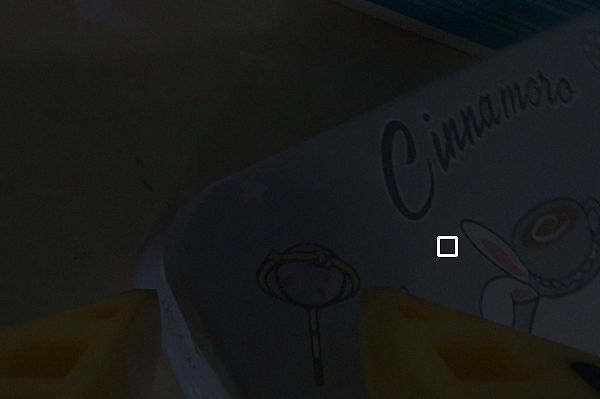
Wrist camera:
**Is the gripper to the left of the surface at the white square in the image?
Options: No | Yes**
Yes

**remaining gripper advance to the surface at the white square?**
12 millimeters.

